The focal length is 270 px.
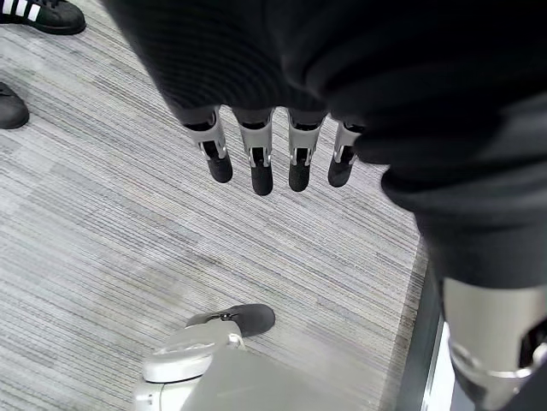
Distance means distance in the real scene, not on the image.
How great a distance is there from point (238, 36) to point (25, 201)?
64.4cm

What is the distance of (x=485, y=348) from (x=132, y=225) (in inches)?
23.06

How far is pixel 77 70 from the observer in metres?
0.579

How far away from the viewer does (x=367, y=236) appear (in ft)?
2.196

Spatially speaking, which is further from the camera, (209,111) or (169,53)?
(209,111)

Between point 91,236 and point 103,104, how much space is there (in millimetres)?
288

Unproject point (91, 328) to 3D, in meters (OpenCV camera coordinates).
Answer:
(-0.341, 0.195, 0.488)

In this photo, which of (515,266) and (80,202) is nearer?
(515,266)

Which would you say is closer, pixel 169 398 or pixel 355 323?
pixel 169 398

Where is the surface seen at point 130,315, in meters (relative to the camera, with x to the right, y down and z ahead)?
(-0.281, 0.178, 0.507)

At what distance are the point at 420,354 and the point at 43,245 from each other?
0.778 meters

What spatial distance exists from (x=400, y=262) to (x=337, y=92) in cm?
69.2

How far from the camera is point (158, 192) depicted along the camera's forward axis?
56.8 centimetres

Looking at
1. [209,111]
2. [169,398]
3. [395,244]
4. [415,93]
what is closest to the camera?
[415,93]

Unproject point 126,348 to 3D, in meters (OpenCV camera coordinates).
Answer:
(-0.282, 0.233, 0.493)

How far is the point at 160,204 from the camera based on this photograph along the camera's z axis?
563 mm

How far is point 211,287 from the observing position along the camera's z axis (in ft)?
1.813

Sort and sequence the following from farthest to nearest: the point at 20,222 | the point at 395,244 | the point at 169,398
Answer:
1. the point at 395,244
2. the point at 20,222
3. the point at 169,398

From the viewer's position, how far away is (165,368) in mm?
247

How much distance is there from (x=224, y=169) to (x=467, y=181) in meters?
0.136

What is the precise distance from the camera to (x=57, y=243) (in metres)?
0.503

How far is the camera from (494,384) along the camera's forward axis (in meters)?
0.081

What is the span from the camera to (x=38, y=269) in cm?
48.8
